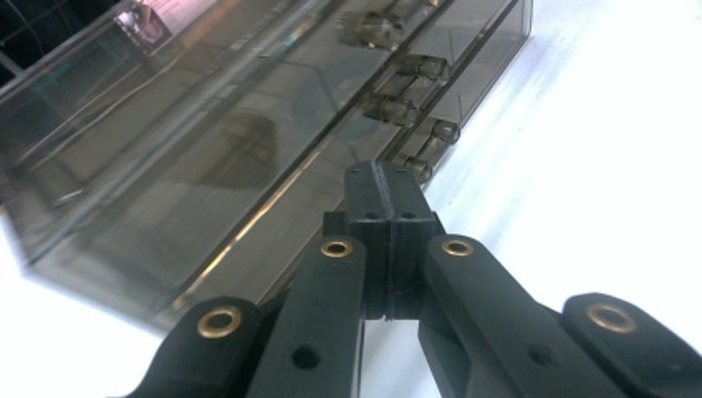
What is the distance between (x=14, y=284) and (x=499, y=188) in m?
0.311

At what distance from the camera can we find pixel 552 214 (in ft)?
0.493

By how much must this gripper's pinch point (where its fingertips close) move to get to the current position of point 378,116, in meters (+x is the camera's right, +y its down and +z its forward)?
(0.000, -0.033, 0.025)

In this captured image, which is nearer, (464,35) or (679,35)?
(464,35)

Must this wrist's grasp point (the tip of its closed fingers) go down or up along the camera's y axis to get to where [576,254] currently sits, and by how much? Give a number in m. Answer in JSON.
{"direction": "down", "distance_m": 0.019}

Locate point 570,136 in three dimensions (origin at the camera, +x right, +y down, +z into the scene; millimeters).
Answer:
(104, -30, 170)

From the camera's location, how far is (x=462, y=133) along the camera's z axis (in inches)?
7.57

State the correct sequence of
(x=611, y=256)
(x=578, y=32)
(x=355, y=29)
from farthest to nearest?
(x=578, y=32) → (x=611, y=256) → (x=355, y=29)

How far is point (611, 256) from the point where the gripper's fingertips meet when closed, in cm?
9.3

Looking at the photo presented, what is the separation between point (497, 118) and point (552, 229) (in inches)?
2.80

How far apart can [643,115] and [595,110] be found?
0.062 feet

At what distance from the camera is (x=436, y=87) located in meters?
0.153

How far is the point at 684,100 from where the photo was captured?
0.162 metres

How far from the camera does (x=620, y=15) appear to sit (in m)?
0.207

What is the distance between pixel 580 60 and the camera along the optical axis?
197 millimetres

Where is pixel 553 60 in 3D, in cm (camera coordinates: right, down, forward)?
(11.5, -7.9, 20.3)

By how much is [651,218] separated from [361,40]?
12.8 cm

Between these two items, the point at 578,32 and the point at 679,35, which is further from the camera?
the point at 578,32

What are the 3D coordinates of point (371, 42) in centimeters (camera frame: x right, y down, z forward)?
(0.6, -4.9, 11.2)

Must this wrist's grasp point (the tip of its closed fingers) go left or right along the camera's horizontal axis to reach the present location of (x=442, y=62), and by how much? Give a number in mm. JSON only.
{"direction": "right", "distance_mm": 26}

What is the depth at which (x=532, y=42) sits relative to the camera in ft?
0.715

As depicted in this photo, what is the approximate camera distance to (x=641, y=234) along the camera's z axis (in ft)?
0.441

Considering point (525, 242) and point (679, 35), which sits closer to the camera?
point (525, 242)

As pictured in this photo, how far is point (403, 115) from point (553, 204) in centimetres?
7.7

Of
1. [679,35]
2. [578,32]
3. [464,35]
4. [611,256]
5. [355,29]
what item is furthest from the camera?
[578,32]

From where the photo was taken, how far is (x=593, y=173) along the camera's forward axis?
0.155 metres

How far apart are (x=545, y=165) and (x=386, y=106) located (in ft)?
0.275
